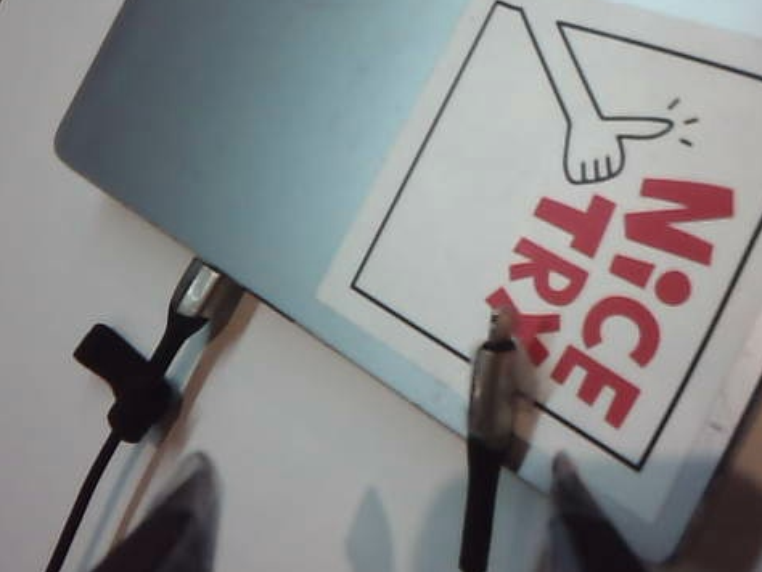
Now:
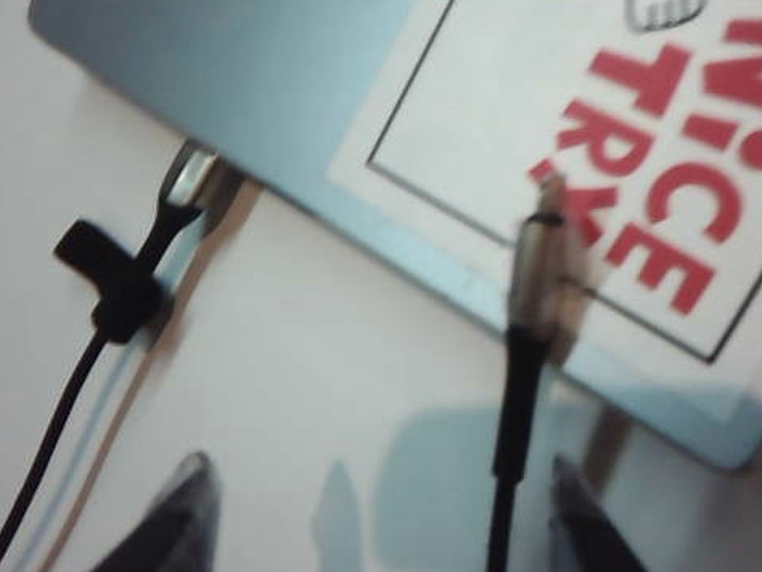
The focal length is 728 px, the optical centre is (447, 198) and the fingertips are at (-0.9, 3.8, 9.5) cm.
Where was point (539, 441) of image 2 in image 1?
[501, 535]
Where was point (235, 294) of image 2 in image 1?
[237, 396]
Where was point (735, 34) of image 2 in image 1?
[649, 191]
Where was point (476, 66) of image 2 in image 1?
[442, 207]
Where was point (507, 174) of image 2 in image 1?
[469, 299]
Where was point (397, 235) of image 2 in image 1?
[378, 350]
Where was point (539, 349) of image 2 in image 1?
[497, 457]
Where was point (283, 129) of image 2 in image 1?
[278, 253]
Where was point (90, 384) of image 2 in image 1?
[105, 480]
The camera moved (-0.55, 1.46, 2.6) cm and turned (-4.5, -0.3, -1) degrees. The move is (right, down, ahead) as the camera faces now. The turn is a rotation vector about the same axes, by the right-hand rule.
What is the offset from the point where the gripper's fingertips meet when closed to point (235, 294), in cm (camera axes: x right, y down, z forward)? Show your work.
Same point in image 1: (237, 396)
Lens distortion: small
With the camera's turn undone = (237, 396) rotated by (4.5, 0.3, 1) degrees = (242, 332)
Shift in y = 332 − 294 = 38 px
Pixels from centre = 332 − 198 = 134 px
Depth = (focal length × move down − pixels from centre × move ahead) / shift = (728 × 1.46 − 134 × 2.6) / 38 = (1062.88 − 348.4) / 38 = 714.48 / 38 = 18.8 cm
Right of the camera = (x − centre x) × depth / focal length = (235 − 447) × 18.8 / 728 = -5.5 cm
Down from the camera = (y − centre y) × depth / focal length = (294 − 198) × 18.8 / 728 = 2.5 cm
Offset = (right, down, depth) − fingertips = (-5.5, 2.5, 18.8) − (-0.9, 3.8, 9.5) = (-4.6, -1.3, 9.3) cm
Is that point where the fingertips would close? no
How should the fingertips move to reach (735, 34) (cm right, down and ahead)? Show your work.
Same point in image 1: (649, 191)
Lens distortion: small
With the camera's turn undone = (649, 191) rotated by (4.5, 0.3, 1) degrees = (654, 137)
Shift in y = 137 − 34 = 103 px
Pixels from centre = 137 − 198 = -61 px
Depth = (focal length × move down − pixels from centre × move ahead) / shift = (728 × 1.46 − (-61) × 2.6) / 103 = (1062.88 − (-158.6)) / 103 = 1221.48 / 103 = 11.9 cm
Right of the camera = (x − centre x) × depth / focal length = (735 − 447) × 11.9 / 728 = 4.7 cm
Down from the camera = (y − centre y) × depth / focal length = (34 − 198) × 11.9 / 728 = -2.7 cm
Offset = (right, down, depth) − fingertips = (4.7, -2.7, 11.9) − (-0.9, 3.8, 9.5) = (5.6, -6.5, 2.4) cm
Is that point where the fingertips would close? no
